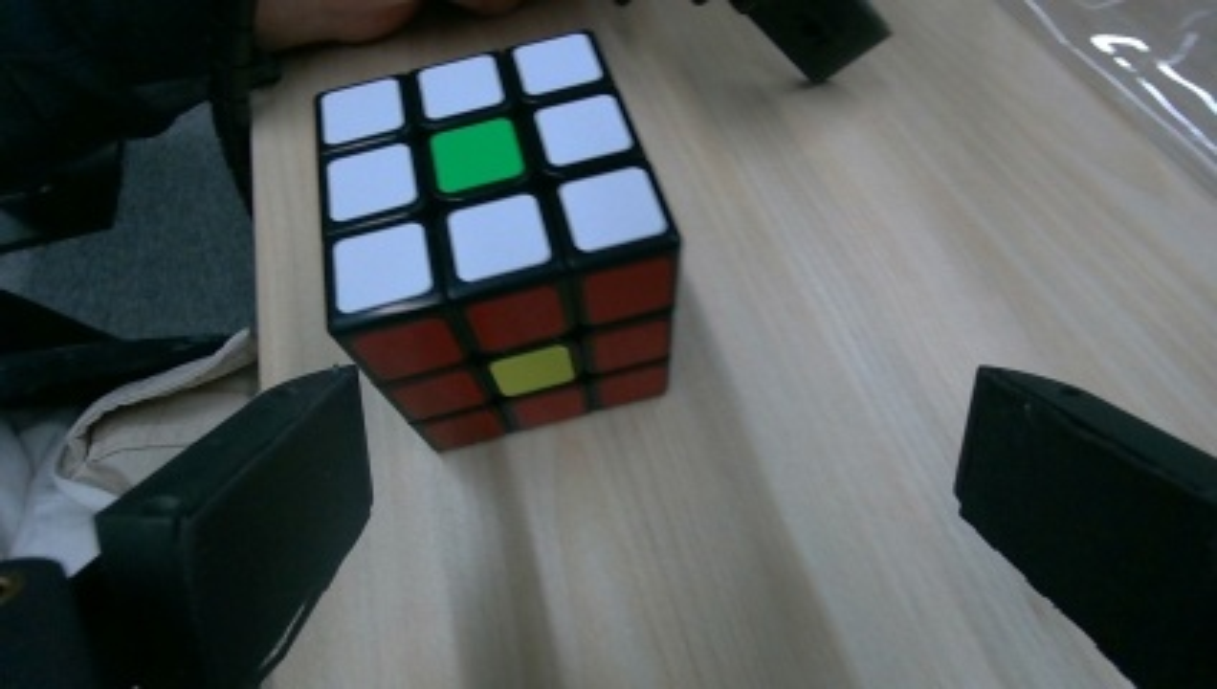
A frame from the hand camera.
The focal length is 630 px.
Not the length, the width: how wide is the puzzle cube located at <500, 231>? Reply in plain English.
The physical width of the puzzle cube located at <500, 231> comes out to 5.5 cm.
